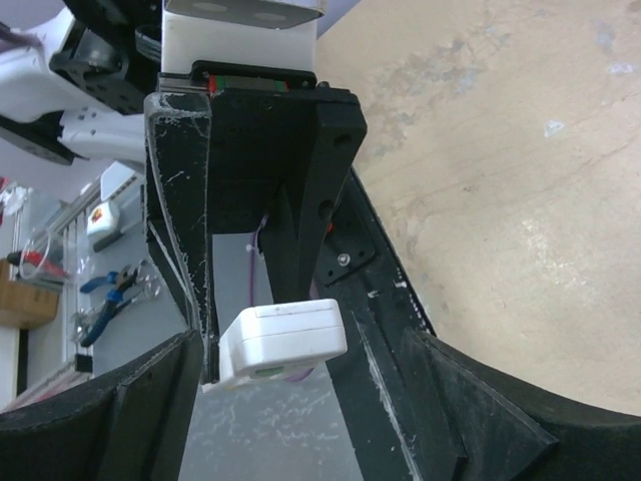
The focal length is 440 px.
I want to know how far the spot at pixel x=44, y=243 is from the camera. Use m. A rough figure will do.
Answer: ~0.76m
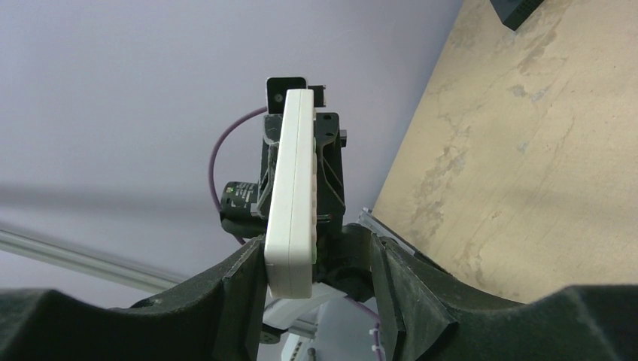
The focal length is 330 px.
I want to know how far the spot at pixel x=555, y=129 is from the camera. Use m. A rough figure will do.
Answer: ~0.35m
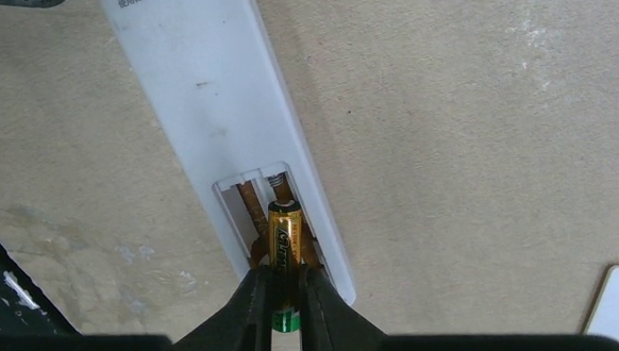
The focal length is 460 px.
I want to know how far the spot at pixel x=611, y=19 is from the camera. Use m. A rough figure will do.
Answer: ~0.14m
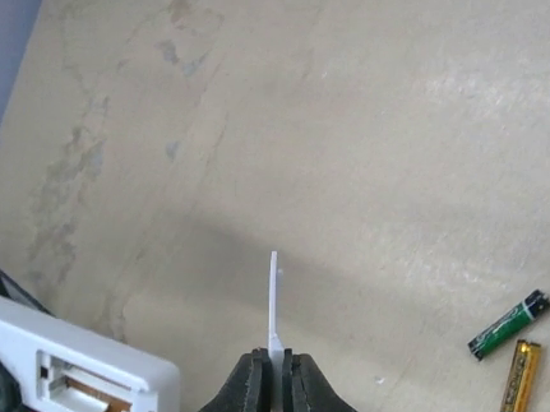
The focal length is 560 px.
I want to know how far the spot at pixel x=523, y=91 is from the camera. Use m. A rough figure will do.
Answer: ~0.28m
